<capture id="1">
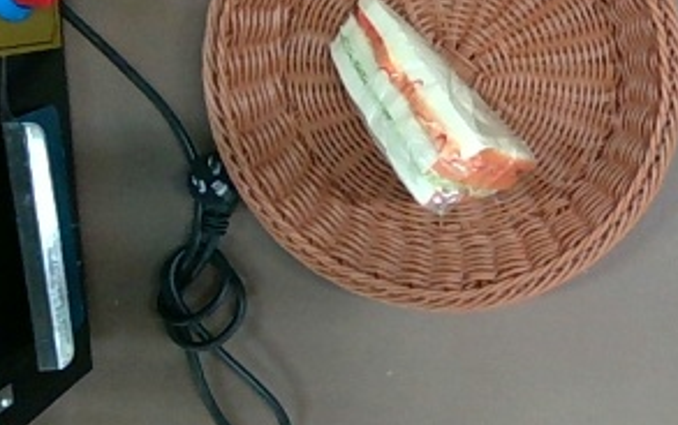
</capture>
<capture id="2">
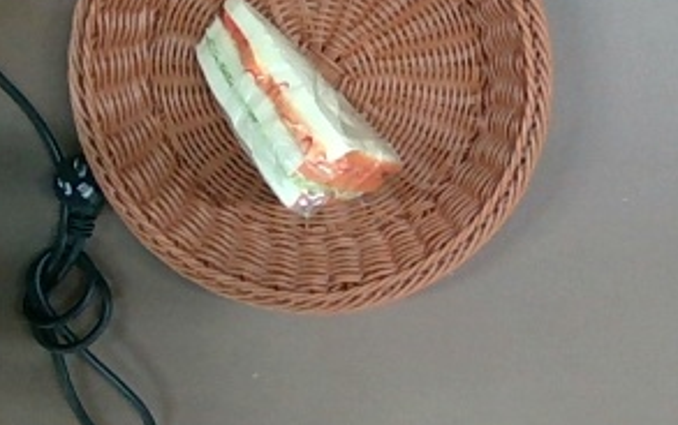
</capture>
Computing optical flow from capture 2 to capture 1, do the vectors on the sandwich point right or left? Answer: right
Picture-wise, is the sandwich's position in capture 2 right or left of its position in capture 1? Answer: left
